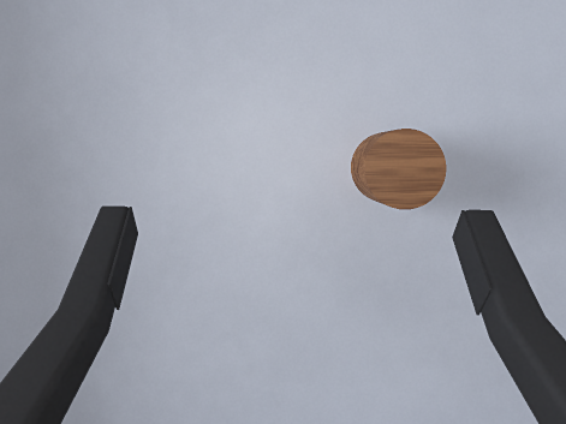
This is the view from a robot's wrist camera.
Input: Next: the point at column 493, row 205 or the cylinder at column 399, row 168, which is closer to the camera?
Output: cylinder at column 399, row 168
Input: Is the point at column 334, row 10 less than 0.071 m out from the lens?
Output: No.
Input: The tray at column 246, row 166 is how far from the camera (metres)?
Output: 0.172
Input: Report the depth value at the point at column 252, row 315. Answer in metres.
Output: 0.177
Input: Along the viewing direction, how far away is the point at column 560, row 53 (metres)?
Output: 0.173
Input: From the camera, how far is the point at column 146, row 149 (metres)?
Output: 0.170
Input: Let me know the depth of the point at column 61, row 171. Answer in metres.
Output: 0.170
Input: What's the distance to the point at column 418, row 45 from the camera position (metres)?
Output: 0.171
